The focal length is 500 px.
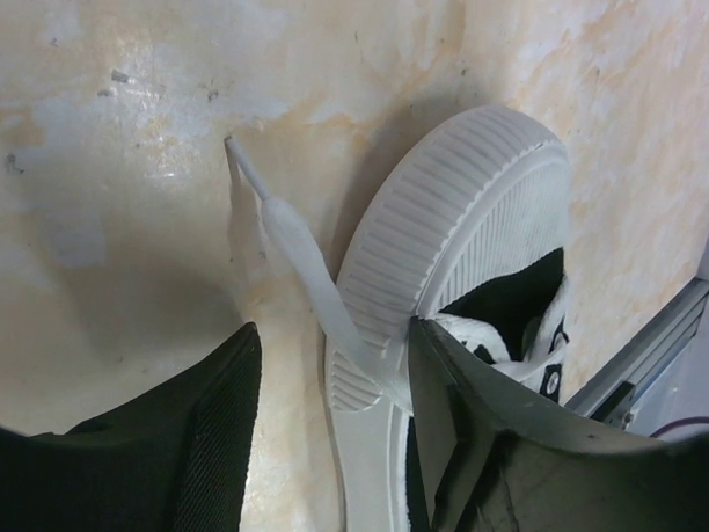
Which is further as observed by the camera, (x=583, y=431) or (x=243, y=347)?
(x=243, y=347)

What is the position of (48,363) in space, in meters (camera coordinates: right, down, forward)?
(-0.073, 0.023, 0.116)

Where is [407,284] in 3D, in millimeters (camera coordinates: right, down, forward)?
(15, 5, 149)

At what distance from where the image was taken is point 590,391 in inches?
17.08

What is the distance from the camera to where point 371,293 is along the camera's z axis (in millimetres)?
155

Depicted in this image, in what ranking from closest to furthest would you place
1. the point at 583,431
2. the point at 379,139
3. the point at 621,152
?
the point at 583,431
the point at 379,139
the point at 621,152

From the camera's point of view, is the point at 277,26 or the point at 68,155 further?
the point at 277,26

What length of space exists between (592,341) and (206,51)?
1.181 feet

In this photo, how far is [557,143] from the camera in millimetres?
164

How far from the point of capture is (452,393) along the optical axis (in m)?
0.094

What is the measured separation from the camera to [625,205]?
0.333 m

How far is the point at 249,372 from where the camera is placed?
10.3 centimetres

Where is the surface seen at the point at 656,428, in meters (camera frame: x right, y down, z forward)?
(0.397, 0.214, 0.666)

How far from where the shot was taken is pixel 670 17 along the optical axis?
283mm

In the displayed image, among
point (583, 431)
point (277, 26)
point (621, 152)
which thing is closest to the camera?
point (583, 431)

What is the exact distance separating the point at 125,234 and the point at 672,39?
32.5 centimetres

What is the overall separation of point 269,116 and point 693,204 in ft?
1.465

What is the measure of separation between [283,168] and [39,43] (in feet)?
0.213

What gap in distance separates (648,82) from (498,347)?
0.221 metres

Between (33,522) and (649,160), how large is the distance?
0.382 metres

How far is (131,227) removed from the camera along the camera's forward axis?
0.391 feet

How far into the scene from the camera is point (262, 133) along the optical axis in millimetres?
135

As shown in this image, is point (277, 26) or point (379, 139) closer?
point (277, 26)
